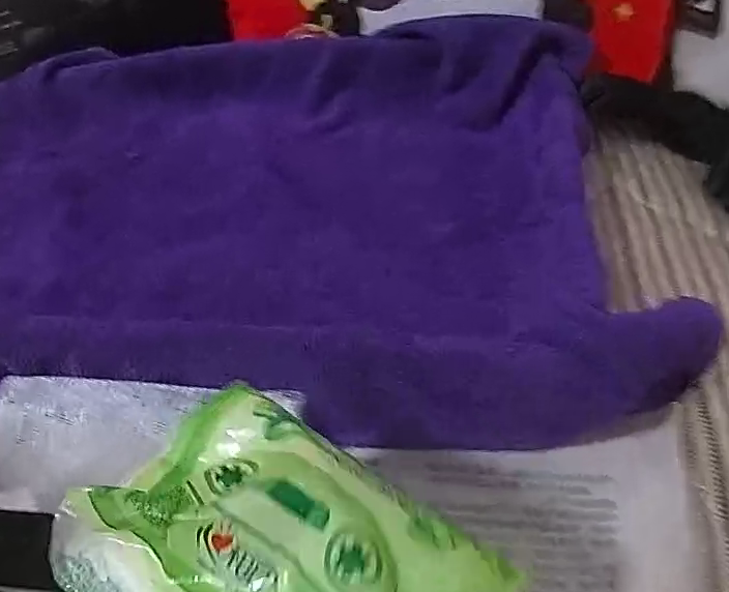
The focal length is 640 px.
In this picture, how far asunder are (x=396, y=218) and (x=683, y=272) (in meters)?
0.113

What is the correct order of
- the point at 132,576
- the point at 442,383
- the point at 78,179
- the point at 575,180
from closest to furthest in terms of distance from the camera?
1. the point at 132,576
2. the point at 442,383
3. the point at 575,180
4. the point at 78,179

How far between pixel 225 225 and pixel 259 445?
0.510 ft

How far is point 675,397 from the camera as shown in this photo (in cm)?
16.9

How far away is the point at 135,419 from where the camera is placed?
170mm

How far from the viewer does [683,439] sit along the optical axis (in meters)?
0.168

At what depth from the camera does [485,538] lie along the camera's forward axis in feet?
0.493

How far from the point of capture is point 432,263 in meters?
0.221

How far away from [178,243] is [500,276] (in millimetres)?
123

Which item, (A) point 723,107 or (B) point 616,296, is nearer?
(B) point 616,296

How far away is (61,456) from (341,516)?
4.31 inches

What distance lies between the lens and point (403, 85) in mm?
298

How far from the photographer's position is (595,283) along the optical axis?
16.7 cm

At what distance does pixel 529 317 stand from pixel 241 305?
9.5 centimetres

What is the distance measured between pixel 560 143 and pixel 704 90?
0.116m

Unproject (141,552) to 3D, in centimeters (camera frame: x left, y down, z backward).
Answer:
(3.7, 4.0, -9.2)

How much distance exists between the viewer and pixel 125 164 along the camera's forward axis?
297 millimetres

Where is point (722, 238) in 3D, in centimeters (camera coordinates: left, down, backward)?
(-15.1, -3.1, -24.2)

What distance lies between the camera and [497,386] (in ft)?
0.498

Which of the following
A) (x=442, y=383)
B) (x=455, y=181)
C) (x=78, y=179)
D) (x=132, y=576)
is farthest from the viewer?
(x=78, y=179)

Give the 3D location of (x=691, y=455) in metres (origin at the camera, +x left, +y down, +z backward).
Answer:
(-0.096, 0.043, -0.164)

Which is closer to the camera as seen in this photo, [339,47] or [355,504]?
[355,504]

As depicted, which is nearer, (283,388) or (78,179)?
(283,388)
